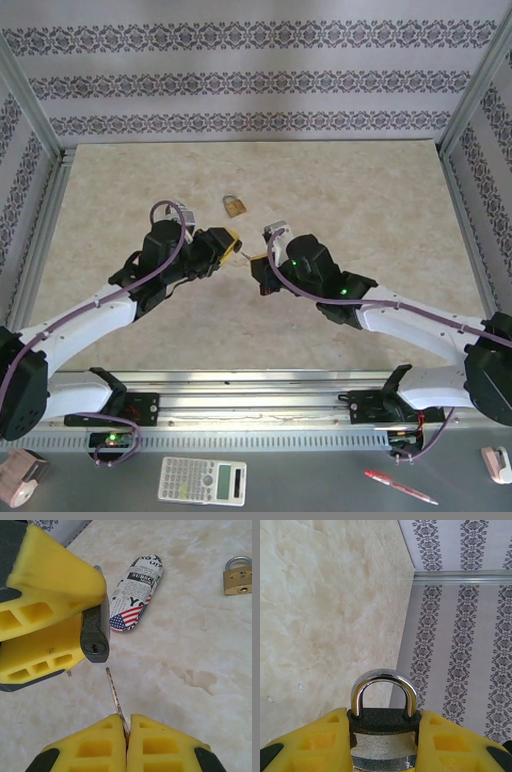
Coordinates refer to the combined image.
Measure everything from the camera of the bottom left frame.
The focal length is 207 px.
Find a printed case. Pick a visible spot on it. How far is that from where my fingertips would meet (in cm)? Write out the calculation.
Where the fingertips would meet: pixel (124, 726), depth ≈ 9.3 cm
Printed case: pixel (135, 591), depth ≈ 34.3 cm
Forward = object depth - fingertip depth = 34.3 - 9.3 = 25.0 cm
Right of the fingertips ≈ 2.1 cm
Down from the fingertips ≈ -13.0 cm
Distance = √(forward² + right² + down²) = √(25.0² + 2.1² + (-13.0)²) = 28.3 cm
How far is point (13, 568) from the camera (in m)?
0.07
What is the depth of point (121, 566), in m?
0.45
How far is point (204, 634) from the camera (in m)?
0.29
